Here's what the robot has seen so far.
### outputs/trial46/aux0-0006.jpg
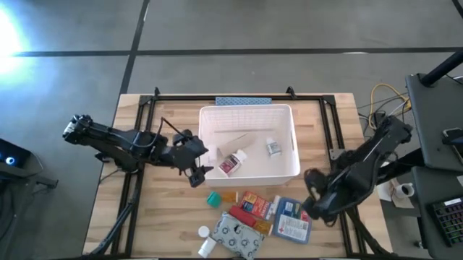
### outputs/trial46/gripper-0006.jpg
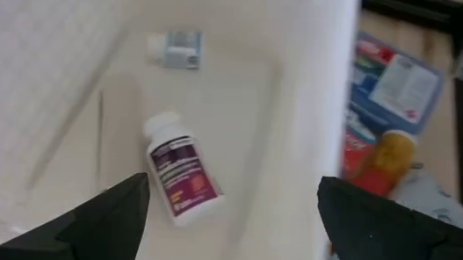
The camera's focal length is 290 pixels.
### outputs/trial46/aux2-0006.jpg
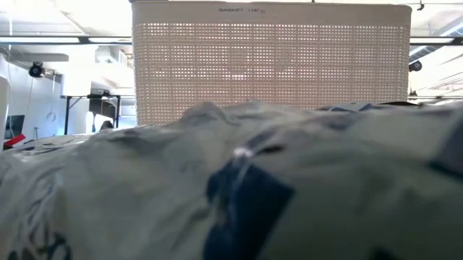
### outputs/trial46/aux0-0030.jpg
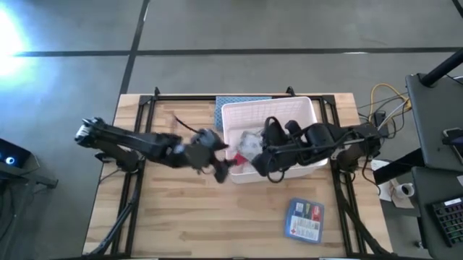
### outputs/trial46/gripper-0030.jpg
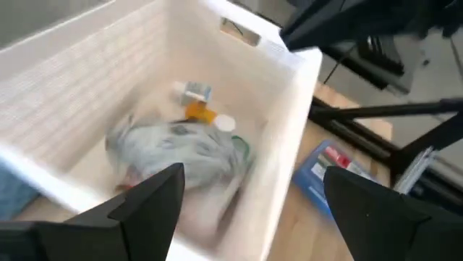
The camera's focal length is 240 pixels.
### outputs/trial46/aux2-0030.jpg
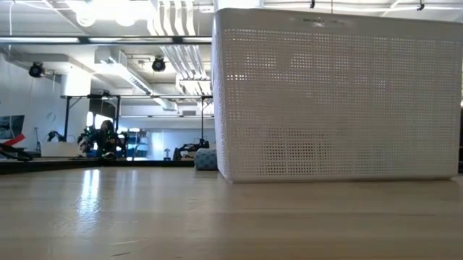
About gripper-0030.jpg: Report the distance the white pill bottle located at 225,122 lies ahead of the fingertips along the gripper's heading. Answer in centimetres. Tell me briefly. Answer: That'd be 29.3 centimetres.
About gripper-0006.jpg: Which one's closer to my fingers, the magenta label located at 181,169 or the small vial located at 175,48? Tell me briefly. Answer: Closer one's the magenta label.
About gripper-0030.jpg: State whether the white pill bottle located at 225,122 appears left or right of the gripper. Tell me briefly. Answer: Pretty sure it's left.
